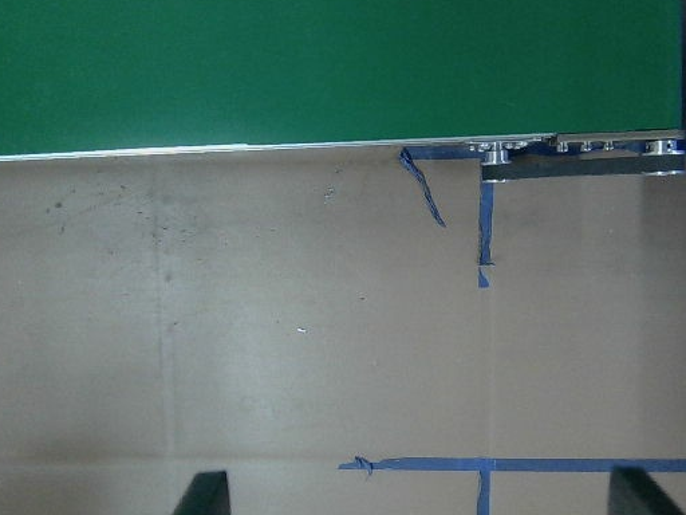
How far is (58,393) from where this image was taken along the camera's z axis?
0.506m

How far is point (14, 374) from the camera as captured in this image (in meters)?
0.508

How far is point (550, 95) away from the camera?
383 mm

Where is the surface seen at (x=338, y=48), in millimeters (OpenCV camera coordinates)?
(-3, -132, 395)

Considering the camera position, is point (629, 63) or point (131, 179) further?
point (131, 179)

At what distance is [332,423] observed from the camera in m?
0.485

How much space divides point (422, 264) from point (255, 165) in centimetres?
14.8

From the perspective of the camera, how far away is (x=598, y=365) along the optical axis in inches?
18.19

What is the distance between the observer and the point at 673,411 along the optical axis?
0.459 m

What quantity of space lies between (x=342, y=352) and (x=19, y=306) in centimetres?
25.8

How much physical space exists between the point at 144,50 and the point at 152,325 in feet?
0.677

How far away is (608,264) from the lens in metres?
0.456

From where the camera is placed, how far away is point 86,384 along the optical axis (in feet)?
1.650

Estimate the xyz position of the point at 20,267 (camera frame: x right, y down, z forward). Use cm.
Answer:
(-25.3, 0.8, 50.1)

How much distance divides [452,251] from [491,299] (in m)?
0.047

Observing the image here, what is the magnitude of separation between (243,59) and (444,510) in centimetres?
36.2

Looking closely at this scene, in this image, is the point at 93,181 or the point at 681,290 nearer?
the point at 681,290

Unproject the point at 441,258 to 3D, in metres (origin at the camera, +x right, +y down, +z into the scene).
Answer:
(0.074, 0.001, 0.468)

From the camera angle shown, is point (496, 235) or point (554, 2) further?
point (496, 235)

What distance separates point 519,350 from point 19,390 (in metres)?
0.396

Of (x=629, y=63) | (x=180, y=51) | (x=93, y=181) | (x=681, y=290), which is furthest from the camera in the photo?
(x=93, y=181)

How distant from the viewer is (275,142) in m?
0.400

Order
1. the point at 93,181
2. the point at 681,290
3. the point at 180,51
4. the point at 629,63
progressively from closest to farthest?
the point at 629,63 → the point at 180,51 → the point at 681,290 → the point at 93,181
